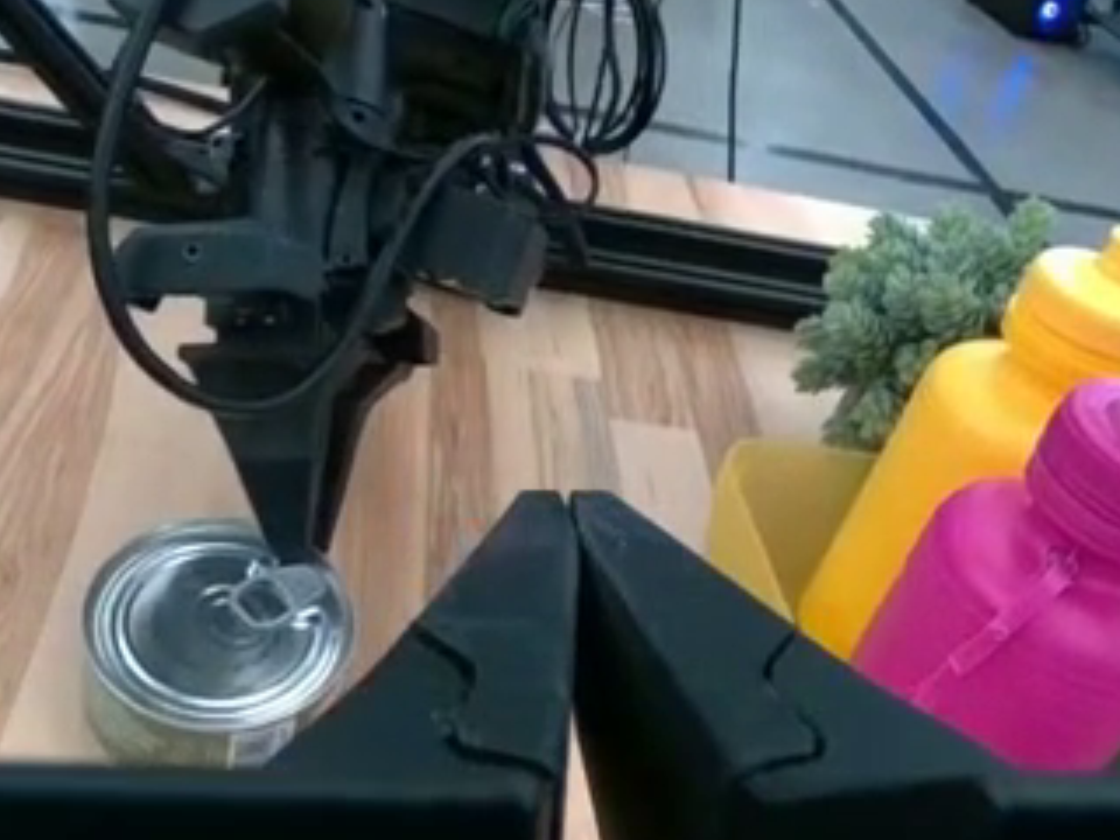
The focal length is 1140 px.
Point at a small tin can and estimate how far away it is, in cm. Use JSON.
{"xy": [222, 631], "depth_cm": 36.2}
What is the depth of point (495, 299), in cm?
38.7
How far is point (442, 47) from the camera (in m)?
0.522
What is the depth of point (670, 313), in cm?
63.6
